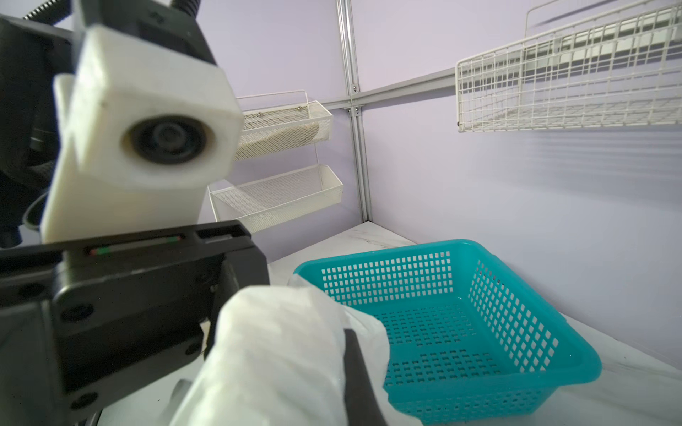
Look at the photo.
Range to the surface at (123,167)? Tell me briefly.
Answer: Relative to the camera, the surface at (123,167) sits at a depth of 67 mm.
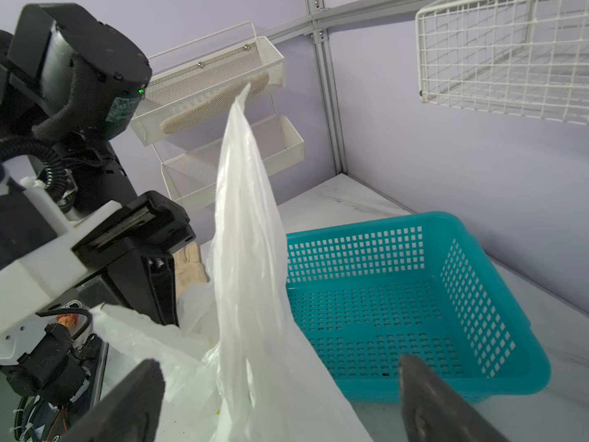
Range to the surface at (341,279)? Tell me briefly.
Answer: Relative to the camera, the surface at (341,279) sits at a depth of 537 mm.
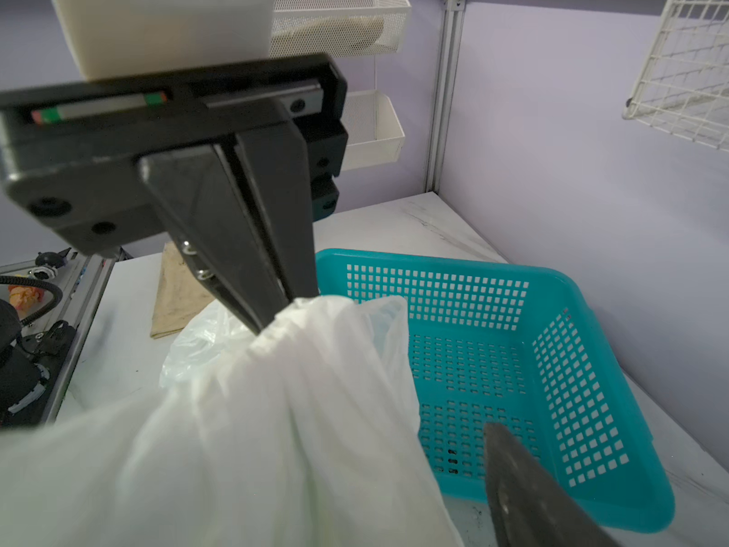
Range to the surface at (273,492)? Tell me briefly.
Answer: Relative to the camera, the surface at (273,492) sits at a depth of 64 mm.
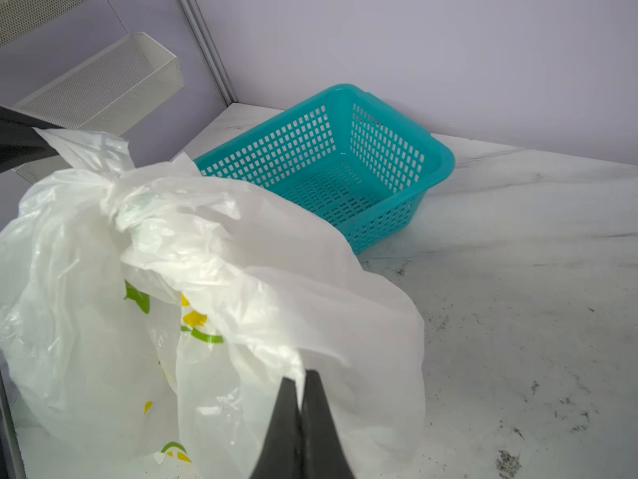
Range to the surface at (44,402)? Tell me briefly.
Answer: Relative to the camera, the surface at (44,402) sits at a depth of 128 mm.
